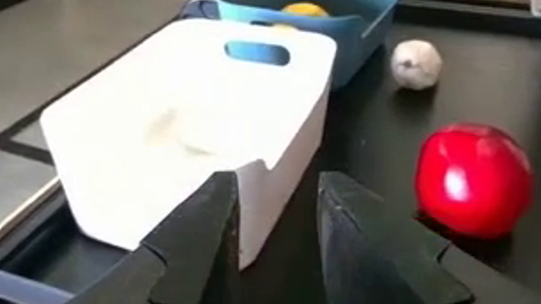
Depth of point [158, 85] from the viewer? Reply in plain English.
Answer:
About 43.4 cm.
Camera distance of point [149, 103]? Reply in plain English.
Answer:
That's 42.8 cm.
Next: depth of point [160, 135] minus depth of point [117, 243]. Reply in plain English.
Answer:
Estimated 8.7 cm.
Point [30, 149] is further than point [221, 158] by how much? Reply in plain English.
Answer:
Roughly 154.1 cm.
